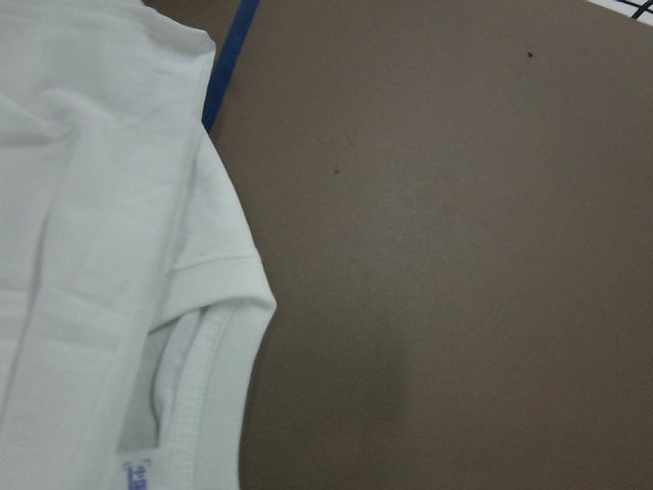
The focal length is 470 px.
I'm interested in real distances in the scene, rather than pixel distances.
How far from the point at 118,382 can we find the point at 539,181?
0.814 ft

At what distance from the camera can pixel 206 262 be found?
214mm

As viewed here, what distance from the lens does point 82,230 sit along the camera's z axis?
208 mm

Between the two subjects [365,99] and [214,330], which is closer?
[214,330]

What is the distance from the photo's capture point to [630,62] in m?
0.347

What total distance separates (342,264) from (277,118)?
0.294 feet

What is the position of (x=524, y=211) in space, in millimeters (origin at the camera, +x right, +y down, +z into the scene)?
(113, -18, 271)

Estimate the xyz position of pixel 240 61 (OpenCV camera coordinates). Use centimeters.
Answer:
(-4.9, -10.3, 26.7)

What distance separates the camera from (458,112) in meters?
0.289

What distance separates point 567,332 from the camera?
247 mm

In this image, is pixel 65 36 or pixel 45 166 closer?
pixel 45 166

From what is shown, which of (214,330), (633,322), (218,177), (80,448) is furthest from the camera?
(633,322)

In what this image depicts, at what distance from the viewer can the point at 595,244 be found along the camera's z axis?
0.898 ft

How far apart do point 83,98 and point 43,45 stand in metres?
0.039

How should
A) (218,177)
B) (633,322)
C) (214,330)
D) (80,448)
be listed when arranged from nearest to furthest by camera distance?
(80,448)
(214,330)
(218,177)
(633,322)

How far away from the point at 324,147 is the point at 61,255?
138 millimetres

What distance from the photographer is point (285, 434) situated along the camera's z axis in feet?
0.649

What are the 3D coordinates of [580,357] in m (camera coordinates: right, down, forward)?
(0.130, 0.059, 0.243)

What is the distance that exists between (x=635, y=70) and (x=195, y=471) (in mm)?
385

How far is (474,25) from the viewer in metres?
0.323

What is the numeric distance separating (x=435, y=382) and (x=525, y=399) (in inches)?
1.85

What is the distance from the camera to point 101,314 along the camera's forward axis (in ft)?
0.640

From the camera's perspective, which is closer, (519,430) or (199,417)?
(199,417)
